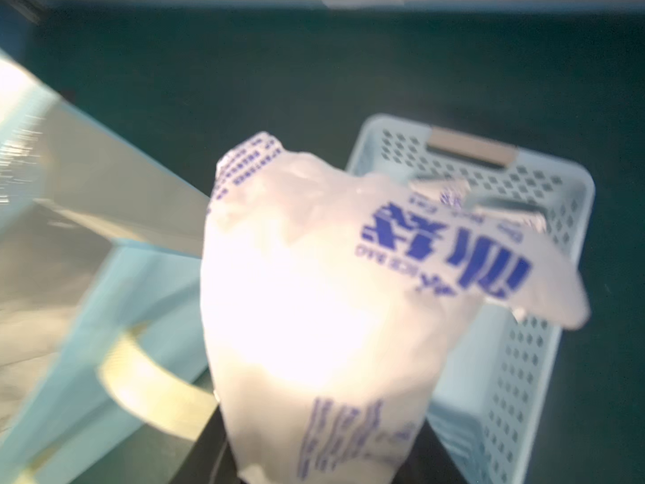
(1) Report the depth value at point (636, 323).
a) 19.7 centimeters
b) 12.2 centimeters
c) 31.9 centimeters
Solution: c
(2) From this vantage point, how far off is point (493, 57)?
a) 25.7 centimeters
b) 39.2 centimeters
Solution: b
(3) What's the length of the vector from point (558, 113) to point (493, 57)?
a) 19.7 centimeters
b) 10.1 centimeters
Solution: b
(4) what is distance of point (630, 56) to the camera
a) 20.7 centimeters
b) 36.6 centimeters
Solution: b
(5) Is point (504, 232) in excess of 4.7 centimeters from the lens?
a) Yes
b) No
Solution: a
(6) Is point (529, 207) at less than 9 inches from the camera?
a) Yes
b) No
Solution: b
